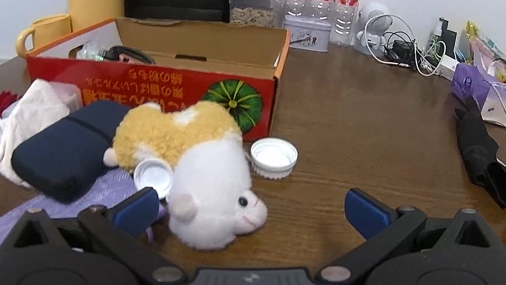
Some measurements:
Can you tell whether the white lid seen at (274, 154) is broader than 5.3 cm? No
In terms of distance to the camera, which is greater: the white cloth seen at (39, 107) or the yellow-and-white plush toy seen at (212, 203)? The white cloth
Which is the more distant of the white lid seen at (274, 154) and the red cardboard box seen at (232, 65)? The red cardboard box
